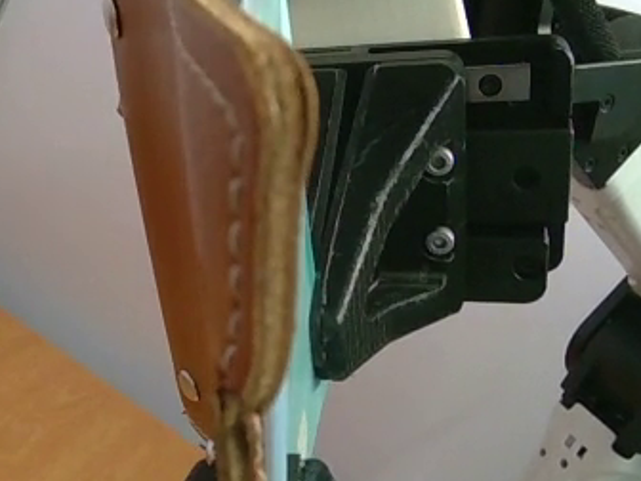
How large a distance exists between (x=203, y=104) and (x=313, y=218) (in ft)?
0.295

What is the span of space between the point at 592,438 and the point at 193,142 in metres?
0.473

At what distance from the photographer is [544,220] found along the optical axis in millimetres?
206

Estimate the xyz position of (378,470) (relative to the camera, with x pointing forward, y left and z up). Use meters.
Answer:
(0.882, -0.067, -0.268)

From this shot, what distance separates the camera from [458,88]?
174 millimetres

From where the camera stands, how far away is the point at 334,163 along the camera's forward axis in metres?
0.168

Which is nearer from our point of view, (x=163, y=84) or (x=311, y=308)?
(x=163, y=84)

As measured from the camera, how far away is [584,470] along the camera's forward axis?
486mm

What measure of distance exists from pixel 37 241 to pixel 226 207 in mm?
913

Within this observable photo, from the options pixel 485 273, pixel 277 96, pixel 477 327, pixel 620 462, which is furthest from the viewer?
pixel 477 327

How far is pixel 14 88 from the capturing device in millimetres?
890

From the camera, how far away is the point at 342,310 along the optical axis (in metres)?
0.138

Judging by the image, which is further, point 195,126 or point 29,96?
point 29,96

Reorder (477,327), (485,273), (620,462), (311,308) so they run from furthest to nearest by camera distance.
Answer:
1. (477,327)
2. (620,462)
3. (485,273)
4. (311,308)

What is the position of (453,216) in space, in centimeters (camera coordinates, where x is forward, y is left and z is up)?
(18.7, -3.2, 0.6)

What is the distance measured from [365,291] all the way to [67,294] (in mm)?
834

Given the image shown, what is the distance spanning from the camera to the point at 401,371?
859 mm

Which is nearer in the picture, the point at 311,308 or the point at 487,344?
the point at 311,308

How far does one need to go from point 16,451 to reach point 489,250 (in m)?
0.609

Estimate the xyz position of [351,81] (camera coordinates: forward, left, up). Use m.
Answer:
(0.183, -0.007, 0.039)

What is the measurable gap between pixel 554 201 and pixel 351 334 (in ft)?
0.287

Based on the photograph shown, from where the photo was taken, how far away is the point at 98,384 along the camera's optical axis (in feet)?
2.796

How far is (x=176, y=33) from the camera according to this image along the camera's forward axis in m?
0.070
